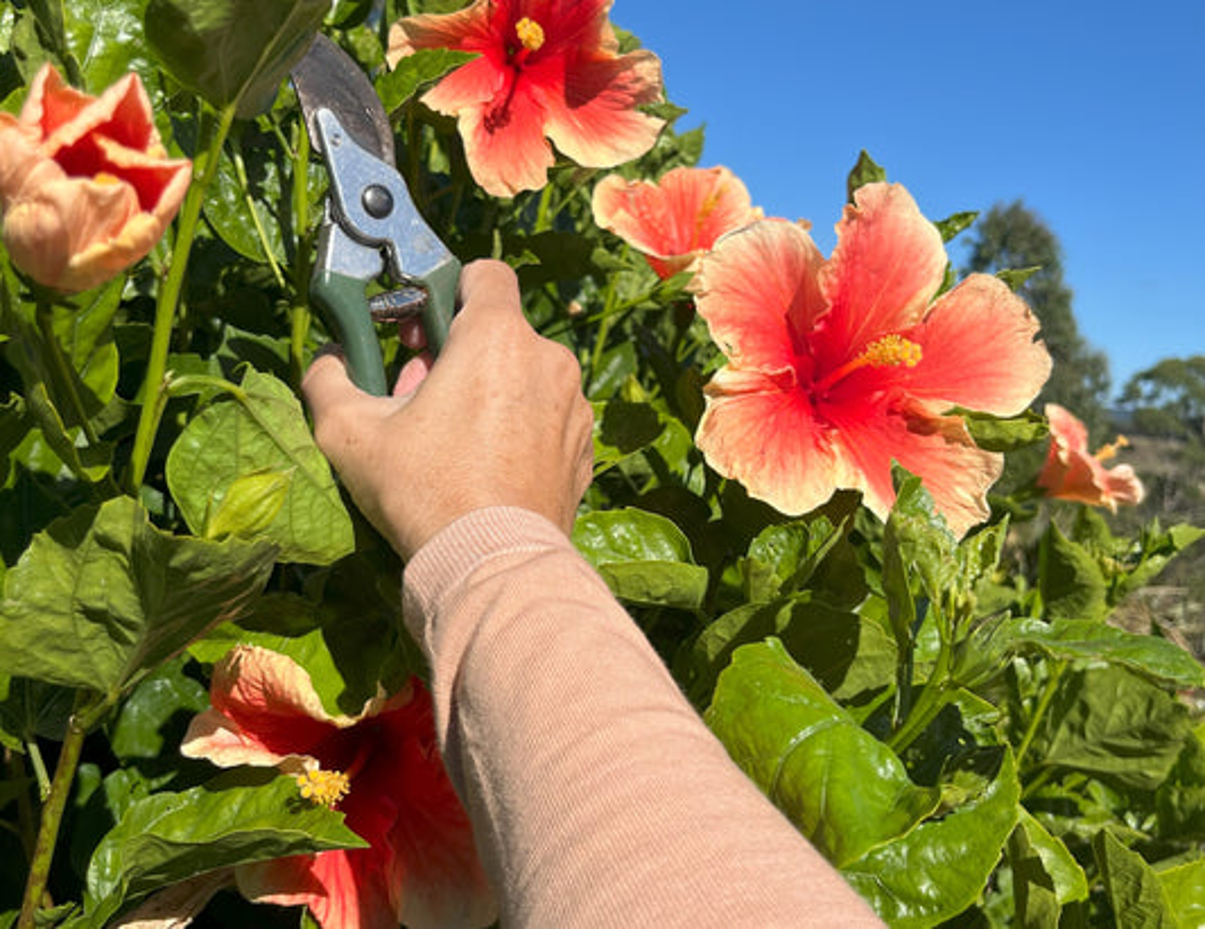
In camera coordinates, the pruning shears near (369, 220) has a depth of 695 mm.
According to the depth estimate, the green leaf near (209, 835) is 627 mm from the camera.
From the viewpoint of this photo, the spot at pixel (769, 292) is 778 mm away.
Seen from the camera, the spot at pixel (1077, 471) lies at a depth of 1023 mm.
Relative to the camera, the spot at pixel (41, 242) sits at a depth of 521 mm.
